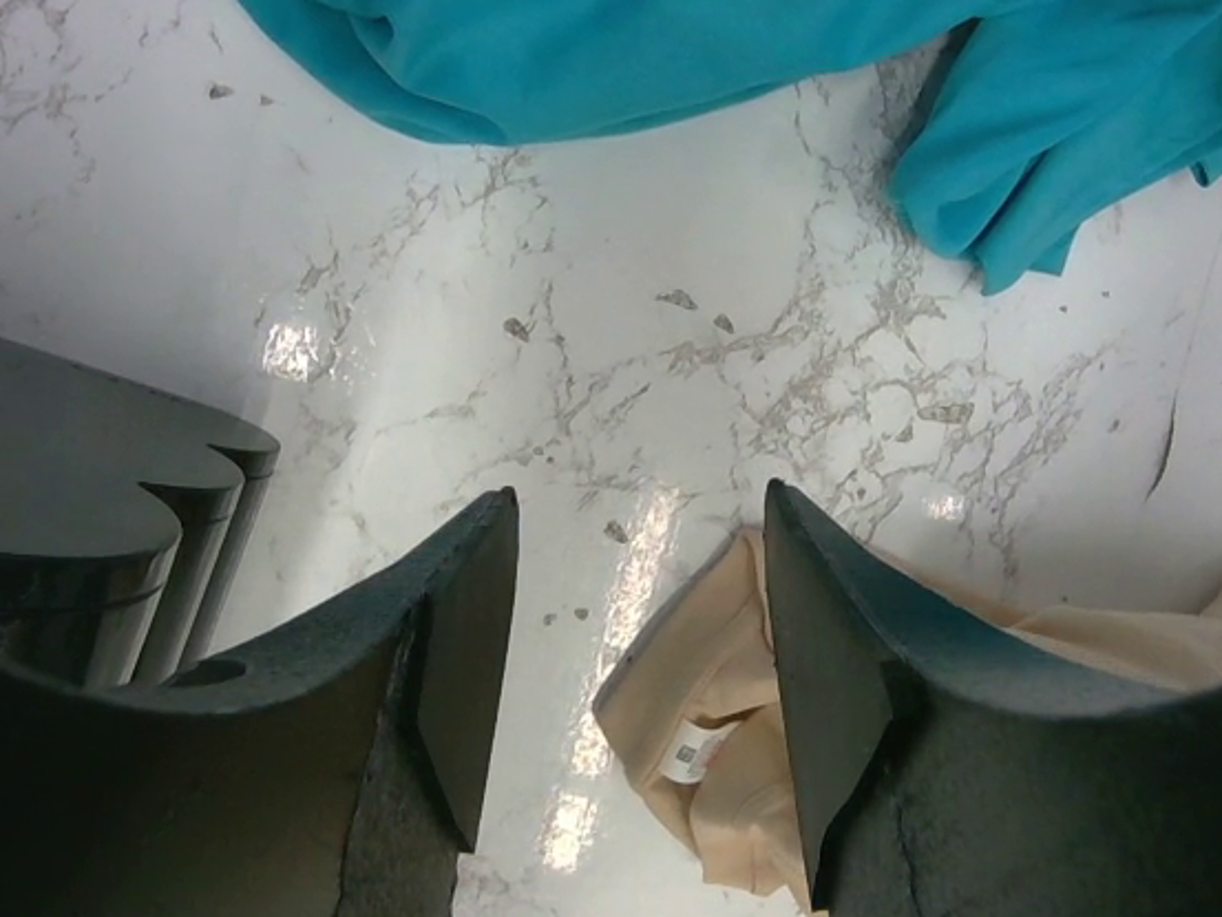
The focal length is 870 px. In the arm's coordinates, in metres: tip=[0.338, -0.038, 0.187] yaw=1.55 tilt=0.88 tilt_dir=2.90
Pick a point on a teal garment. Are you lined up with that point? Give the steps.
Teal garment: at (473, 3)
Spot straight below the gripper: (521, 435)
Offset right in the picture ≈ -0.020 m
Offset up in the picture ≈ 0.134 m
Picture right, in the arm's axes = (cos(yaw), sin(yaw)) = (cos(1.55), sin(1.55)) = (0.021, 1.000)
Picture up, in the arm's axes = (-sin(yaw), cos(yaw)) = (-1.000, 0.021)
Move = offset right × picture right + offset up × picture up = -0.020 × (0.021, 1.000) + 0.134 × (-1.000, 0.021) = (-0.134, -0.017) m
Goal = tip + move = (0.338, -0.038) + (-0.134, -0.017) = (0.204, -0.055) m
Length of the move = √((-0.134)² + (-0.017)²) = 0.135 m
Lined up (within 0.02 m)? 0.135 ≥ 0.02, so no
